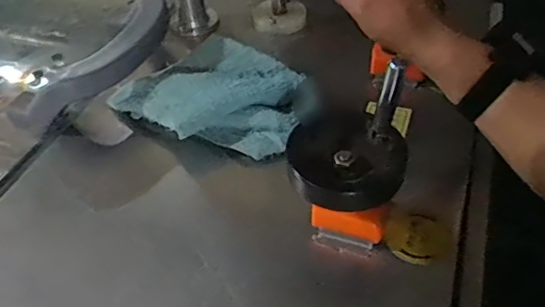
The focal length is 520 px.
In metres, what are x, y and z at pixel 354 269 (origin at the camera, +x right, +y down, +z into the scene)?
(0.072, 0.101, 0.456)

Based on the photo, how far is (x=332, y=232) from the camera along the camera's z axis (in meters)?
0.468

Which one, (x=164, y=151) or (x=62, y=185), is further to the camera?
(x=164, y=151)

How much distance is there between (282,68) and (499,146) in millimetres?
269

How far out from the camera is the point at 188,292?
44.4 centimetres

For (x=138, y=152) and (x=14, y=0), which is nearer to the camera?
(x=138, y=152)

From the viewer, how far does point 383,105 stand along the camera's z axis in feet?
1.398

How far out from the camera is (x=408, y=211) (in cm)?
48.5

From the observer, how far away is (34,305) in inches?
17.28

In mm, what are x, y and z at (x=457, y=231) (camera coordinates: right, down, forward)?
(170, 72, 477)

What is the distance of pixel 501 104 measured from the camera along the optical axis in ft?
1.480

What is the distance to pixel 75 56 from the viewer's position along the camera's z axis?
2.338ft

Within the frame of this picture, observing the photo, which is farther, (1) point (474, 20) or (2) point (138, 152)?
(1) point (474, 20)

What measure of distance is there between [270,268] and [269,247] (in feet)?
0.064

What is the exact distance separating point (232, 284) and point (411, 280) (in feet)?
0.510

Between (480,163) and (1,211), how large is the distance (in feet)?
1.608

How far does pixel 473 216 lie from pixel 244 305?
23.4cm

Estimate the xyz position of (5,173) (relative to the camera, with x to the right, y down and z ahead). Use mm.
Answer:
(-280, 21, 562)

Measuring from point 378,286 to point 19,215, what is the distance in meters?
0.342

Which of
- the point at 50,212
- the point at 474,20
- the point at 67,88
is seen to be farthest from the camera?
the point at 474,20

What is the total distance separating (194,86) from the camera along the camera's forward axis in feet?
1.890

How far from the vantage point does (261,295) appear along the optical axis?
44.7cm

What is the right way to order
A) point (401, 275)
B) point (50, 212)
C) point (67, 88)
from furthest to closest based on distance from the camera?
point (67, 88) > point (50, 212) > point (401, 275)
